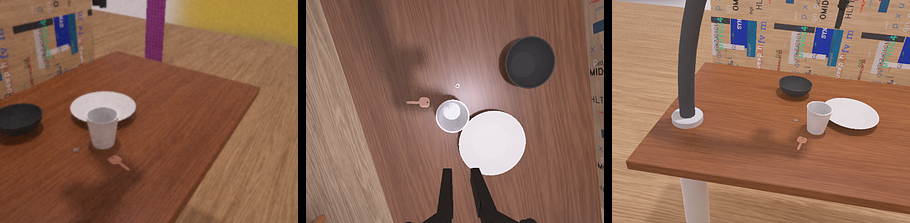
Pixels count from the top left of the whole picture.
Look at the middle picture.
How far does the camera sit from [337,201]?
139.6cm

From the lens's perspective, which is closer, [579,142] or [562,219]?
[579,142]

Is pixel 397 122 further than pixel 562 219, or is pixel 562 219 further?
pixel 562 219

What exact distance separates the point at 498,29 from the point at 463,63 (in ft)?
0.385

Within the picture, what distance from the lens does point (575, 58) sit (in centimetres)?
42.4

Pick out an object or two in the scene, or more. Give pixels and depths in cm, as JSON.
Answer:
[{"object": "plate", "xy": [492, 142], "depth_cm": 44.5}, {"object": "cup", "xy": [452, 116], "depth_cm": 42.8}, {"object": "key", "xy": [421, 102], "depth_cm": 41.8}, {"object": "bowl", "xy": [529, 62], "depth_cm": 41.6}]

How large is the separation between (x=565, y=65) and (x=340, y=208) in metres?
1.858

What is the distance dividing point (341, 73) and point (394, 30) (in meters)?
1.103

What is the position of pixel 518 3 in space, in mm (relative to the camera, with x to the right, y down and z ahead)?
(153, -261, 396)

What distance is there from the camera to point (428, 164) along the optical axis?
450 mm

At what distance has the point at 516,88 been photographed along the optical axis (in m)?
0.429

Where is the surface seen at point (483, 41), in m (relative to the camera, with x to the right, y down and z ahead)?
(0.070, -0.173, 0.406)

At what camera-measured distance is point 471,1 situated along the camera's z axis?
1.280ft

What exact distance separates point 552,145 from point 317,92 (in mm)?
1551

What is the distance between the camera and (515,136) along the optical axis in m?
0.436

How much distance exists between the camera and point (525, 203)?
48.4 cm

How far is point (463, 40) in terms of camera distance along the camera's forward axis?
0.403 meters
